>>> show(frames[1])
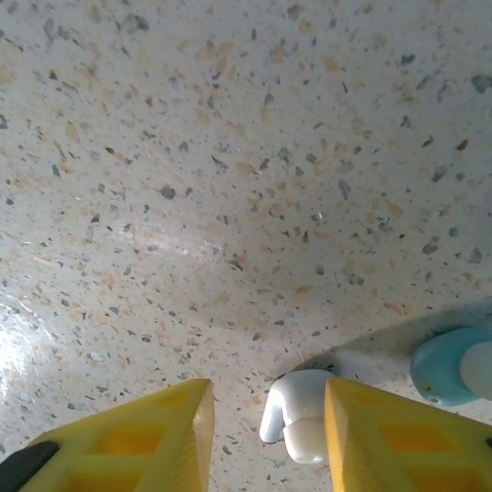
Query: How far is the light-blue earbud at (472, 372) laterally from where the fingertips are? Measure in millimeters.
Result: 42 millimetres to the right
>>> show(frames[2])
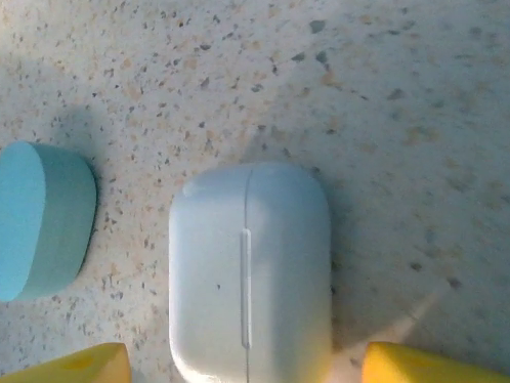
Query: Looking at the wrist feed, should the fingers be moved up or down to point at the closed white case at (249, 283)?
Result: up
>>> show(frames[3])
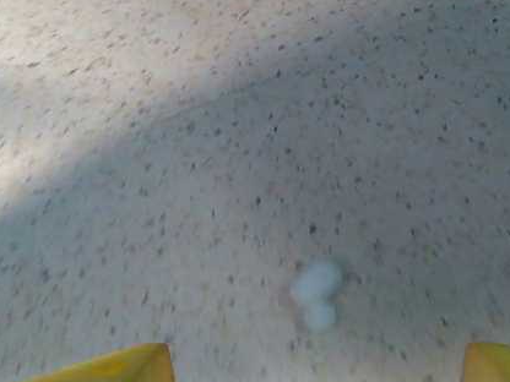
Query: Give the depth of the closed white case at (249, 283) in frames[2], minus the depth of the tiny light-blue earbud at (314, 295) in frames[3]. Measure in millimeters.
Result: -94 millimetres
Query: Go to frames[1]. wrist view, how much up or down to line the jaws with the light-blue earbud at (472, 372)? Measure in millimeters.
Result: 13 millimetres up
